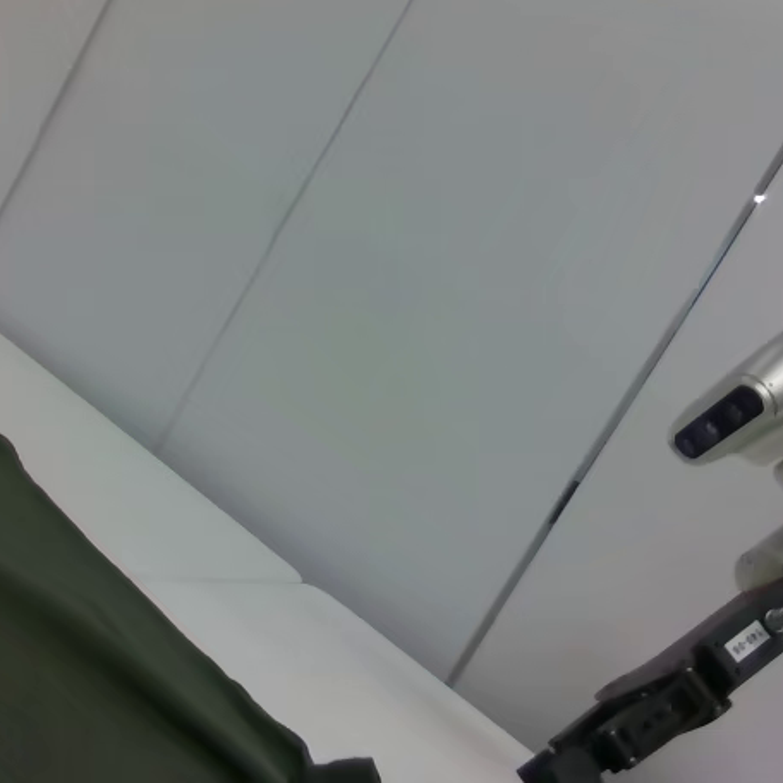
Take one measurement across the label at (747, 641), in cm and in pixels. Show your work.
Actual span ≈ 2.5 cm
Endpoints: (730, 655), (764, 628)
Span in the image = √((764 - 730)² + (655 - 628)²) = 43 px
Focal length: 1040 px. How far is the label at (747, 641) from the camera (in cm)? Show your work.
Depth = focal length · actual span / span in the image = 1040 · 2.5 / 43 = 60.5 cm
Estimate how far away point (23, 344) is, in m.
1.18
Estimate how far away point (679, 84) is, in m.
0.89
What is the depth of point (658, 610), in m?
0.83
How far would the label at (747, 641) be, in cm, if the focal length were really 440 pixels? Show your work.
Depth = focal length · actual span / span in the image = 440 · 2.5 / 43 = 25.6 cm
